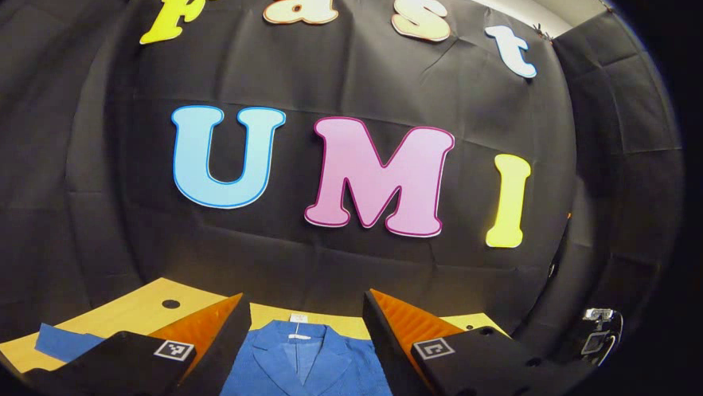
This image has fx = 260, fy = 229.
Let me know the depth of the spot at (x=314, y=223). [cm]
65.6 centimetres
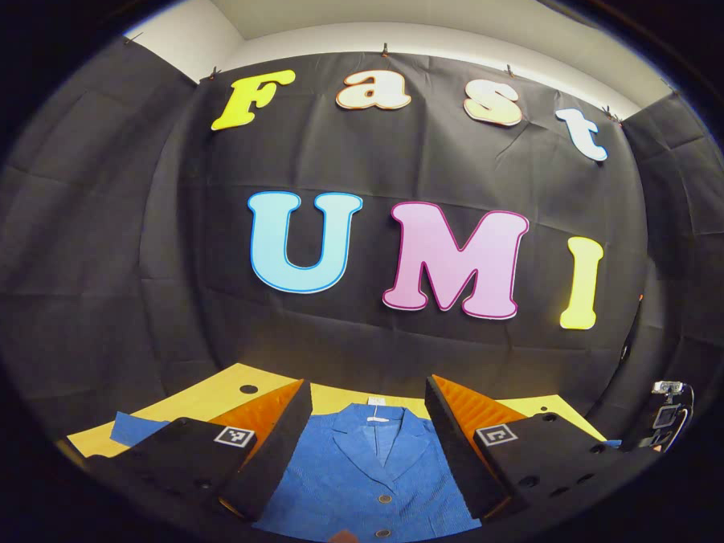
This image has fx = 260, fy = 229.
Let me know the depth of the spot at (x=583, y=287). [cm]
52.5 centimetres
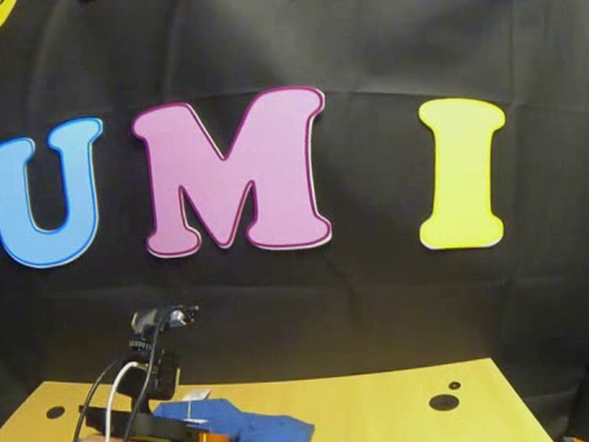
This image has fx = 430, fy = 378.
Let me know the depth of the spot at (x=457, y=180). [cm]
69.3 centimetres
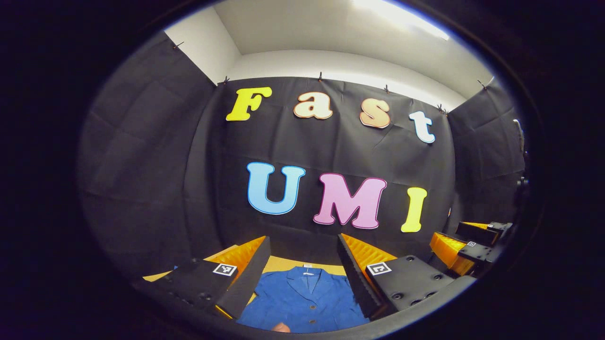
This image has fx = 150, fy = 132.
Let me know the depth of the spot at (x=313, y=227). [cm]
78.5 centimetres
